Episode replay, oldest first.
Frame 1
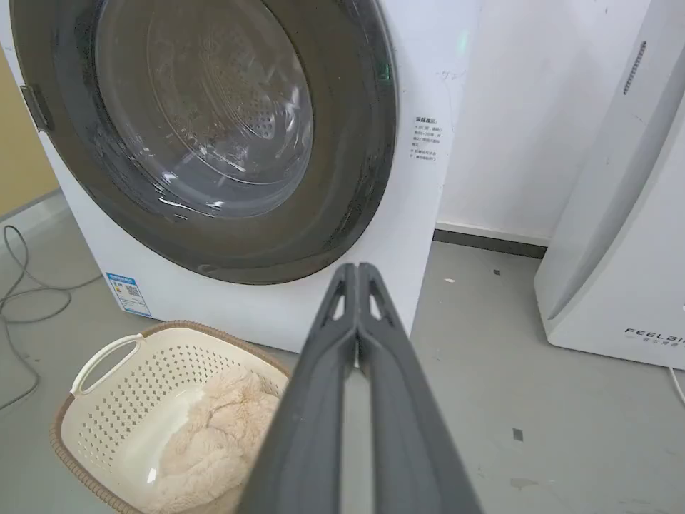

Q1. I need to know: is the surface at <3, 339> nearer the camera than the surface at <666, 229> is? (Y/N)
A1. N

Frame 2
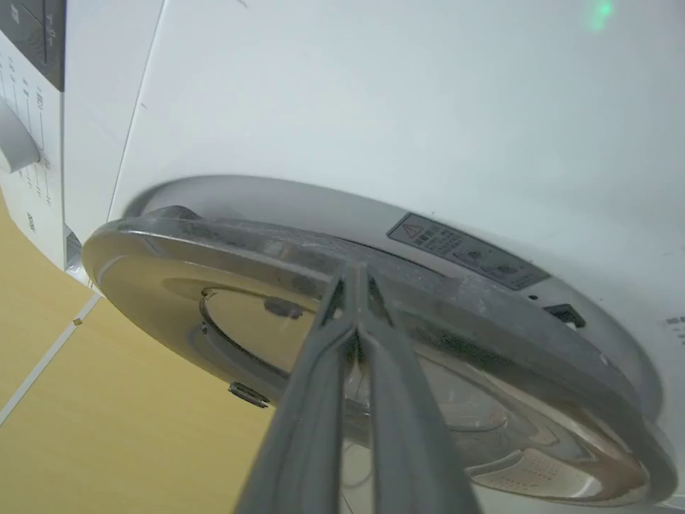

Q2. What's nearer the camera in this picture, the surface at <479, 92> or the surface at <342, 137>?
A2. The surface at <479, 92>

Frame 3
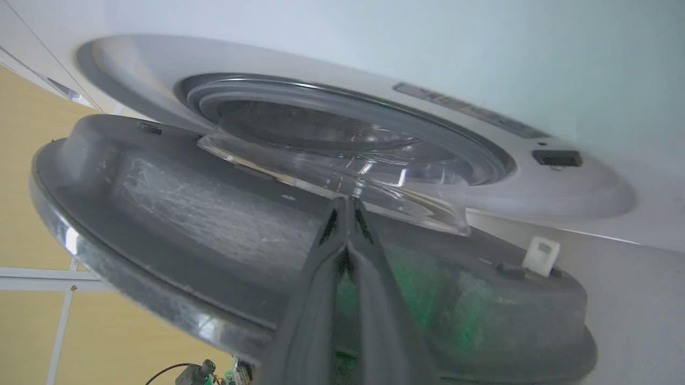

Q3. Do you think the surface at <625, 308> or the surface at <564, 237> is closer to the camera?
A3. The surface at <625, 308>

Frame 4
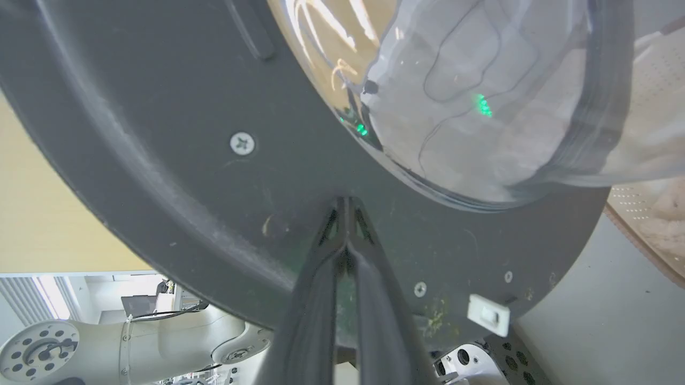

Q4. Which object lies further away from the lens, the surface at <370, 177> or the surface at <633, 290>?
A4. The surface at <633, 290>

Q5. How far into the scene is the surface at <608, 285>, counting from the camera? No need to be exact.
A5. 422 mm

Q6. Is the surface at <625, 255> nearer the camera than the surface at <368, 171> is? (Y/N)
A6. N

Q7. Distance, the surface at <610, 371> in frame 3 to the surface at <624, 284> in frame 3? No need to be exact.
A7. 152 mm

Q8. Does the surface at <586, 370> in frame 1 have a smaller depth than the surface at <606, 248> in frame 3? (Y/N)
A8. N

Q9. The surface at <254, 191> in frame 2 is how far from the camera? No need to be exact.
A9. 188 mm

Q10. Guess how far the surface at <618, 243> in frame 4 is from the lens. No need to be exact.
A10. 425 mm

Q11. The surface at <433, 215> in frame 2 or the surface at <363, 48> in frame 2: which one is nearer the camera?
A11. The surface at <363, 48> in frame 2

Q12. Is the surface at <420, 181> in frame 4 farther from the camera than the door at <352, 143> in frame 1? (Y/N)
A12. N

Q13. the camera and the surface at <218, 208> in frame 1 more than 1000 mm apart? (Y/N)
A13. N

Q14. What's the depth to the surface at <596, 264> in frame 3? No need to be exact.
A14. 466 mm

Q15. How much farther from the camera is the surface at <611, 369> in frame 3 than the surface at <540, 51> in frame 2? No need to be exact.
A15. 325 mm

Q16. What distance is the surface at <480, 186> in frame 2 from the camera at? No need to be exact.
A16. 134 mm

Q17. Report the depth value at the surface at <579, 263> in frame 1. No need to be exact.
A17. 643 mm

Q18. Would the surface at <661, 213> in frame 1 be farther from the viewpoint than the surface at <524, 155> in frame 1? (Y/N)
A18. N

